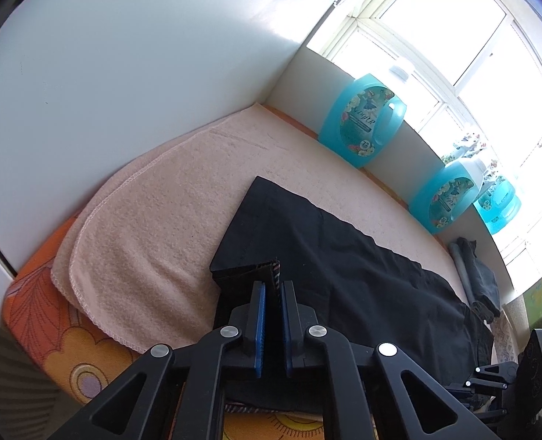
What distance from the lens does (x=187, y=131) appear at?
10.36 inches

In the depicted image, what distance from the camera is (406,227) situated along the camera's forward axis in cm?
44.6

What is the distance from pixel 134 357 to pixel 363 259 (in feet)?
0.818

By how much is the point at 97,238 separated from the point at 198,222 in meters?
0.082

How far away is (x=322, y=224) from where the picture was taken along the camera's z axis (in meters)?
0.251

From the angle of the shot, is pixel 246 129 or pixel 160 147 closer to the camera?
pixel 160 147

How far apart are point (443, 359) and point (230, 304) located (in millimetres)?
310

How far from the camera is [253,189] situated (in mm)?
232

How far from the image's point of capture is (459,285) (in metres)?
0.466

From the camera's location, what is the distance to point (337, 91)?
0.487 meters

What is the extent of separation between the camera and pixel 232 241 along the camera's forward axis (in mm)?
173

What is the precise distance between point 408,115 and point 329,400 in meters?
1.489

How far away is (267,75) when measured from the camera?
398mm

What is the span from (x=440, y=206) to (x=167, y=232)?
65.8 cm

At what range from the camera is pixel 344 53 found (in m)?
0.980

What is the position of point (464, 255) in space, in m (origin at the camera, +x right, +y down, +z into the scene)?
(0.650, 0.110, 0.546)

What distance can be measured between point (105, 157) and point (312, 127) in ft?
1.730

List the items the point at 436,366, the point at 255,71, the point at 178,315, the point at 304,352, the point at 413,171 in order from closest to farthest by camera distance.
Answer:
the point at 304,352 < the point at 178,315 < the point at 436,366 < the point at 255,71 < the point at 413,171

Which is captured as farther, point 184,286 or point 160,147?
point 160,147

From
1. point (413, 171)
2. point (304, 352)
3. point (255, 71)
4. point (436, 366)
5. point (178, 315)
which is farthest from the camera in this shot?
point (413, 171)

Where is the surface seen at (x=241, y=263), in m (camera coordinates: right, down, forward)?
(-0.021, 0.032, 0.163)

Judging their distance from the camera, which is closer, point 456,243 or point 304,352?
point 304,352

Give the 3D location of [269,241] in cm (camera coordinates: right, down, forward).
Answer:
(-0.1, 1.8, 19.3)
